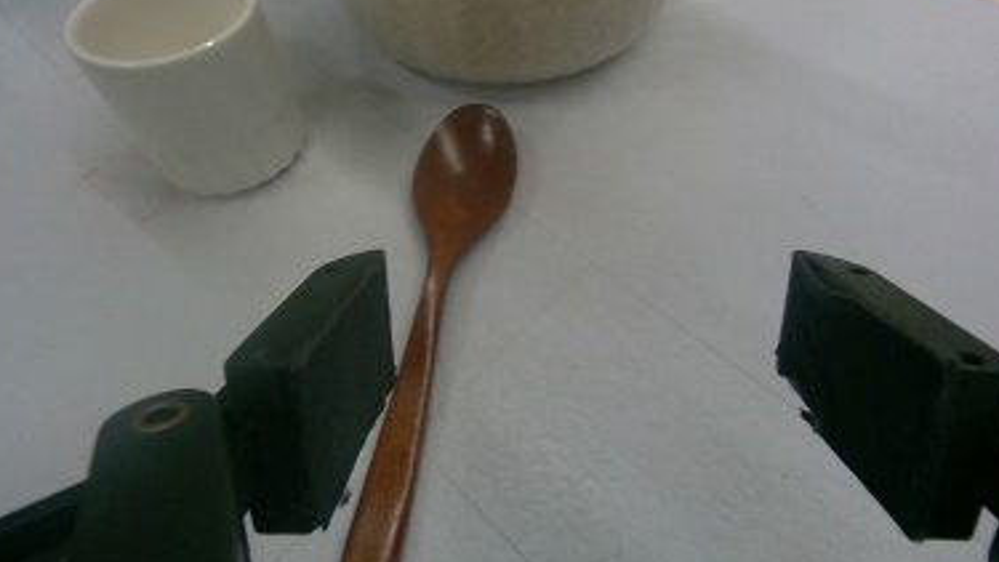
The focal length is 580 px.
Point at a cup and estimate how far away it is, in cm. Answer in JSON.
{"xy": [185, 75], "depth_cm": 19.1}
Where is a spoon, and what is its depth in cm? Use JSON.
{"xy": [443, 286], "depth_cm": 21.0}
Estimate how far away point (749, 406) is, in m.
0.191
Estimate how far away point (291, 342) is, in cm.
7.2
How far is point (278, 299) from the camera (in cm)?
21.3
